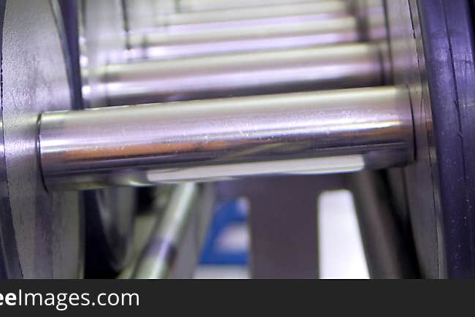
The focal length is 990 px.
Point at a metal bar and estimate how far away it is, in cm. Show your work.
Position in the image: (227, 139)
Edge pixels: (40, 150), (411, 124)
Size in pixels = √((411 − 40)² + (150 − 124)²) = 372 px
Real size ≈ 13.6 cm
Distance from the camera = focal length × real size ÷ size in pixels = 990 × 13.6 ÷ 372 = 36.2 cm
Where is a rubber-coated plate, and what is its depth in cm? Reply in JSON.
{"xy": [437, 88], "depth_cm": 31.2}
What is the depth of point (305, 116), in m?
0.359
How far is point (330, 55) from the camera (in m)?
0.455
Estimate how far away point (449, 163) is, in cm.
31.4
